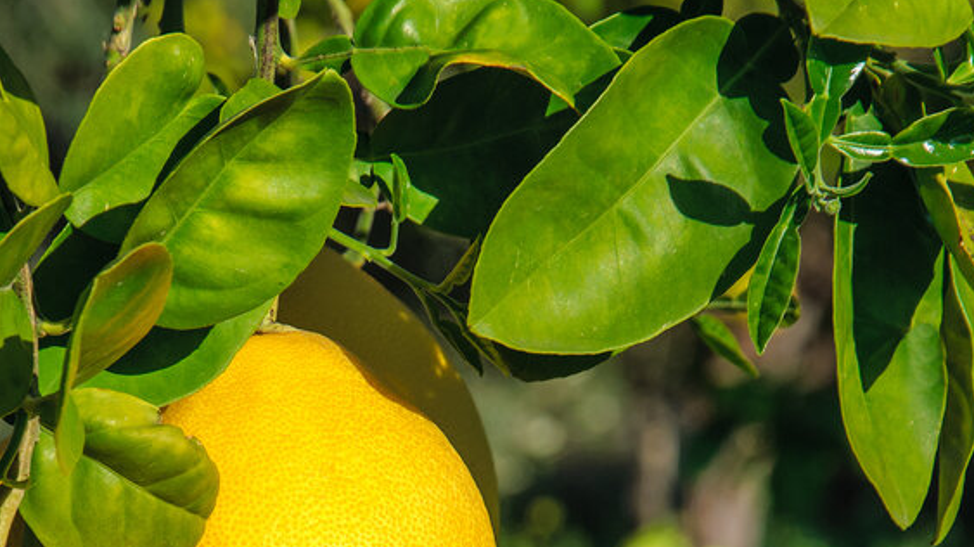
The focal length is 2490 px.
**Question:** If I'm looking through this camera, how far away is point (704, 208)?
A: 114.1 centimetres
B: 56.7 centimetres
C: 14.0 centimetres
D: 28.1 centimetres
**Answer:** B

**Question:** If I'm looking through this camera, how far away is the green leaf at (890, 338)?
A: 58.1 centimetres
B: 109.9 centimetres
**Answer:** A

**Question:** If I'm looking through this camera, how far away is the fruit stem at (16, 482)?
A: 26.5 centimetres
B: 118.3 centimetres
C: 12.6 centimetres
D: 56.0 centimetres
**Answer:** D

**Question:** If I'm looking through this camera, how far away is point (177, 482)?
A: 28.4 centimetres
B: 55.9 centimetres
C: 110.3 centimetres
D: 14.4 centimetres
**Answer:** B

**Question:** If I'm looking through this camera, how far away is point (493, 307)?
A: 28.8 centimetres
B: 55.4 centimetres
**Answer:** B

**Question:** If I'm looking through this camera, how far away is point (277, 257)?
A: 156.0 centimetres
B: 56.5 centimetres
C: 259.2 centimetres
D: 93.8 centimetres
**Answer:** B

